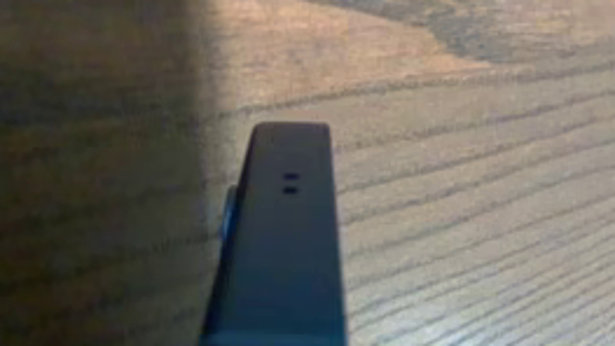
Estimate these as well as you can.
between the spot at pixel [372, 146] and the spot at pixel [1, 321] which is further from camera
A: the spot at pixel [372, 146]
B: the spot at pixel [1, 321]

A

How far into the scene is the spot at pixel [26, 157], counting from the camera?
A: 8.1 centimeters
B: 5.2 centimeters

A

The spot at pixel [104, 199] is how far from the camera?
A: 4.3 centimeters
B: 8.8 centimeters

B

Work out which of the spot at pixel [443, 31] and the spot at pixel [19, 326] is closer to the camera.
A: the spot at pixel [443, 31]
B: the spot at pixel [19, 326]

B

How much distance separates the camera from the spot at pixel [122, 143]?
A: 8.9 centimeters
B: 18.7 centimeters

A

